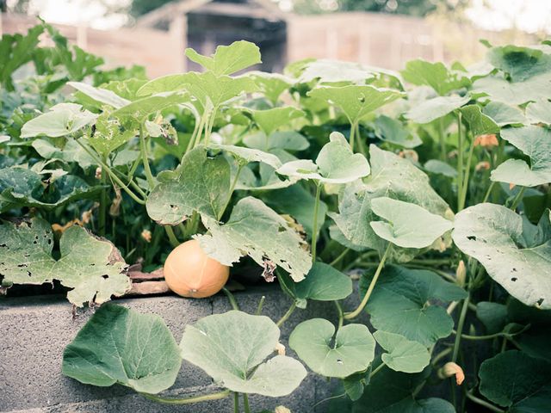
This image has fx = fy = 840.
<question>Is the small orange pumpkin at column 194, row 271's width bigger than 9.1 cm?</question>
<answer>Yes.</answer>
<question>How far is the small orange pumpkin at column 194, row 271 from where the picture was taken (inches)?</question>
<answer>Around 68.5 in.</answer>
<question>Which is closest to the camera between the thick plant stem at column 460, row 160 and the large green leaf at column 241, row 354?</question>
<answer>The large green leaf is in front.</answer>
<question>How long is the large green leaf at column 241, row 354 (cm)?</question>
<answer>I'd guess 23.8 cm.</answer>
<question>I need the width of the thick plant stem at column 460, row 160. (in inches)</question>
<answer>I'd estimate 0.5 in.</answer>
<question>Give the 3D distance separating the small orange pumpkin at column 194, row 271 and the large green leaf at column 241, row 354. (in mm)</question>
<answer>Just about 228 mm.</answer>
